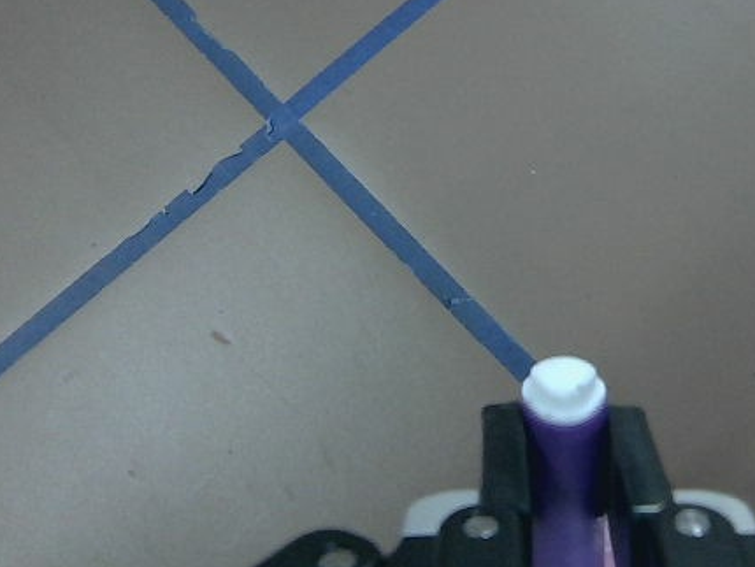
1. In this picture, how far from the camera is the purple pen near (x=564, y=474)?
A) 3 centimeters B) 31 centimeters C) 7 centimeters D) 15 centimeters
D) 15 centimeters
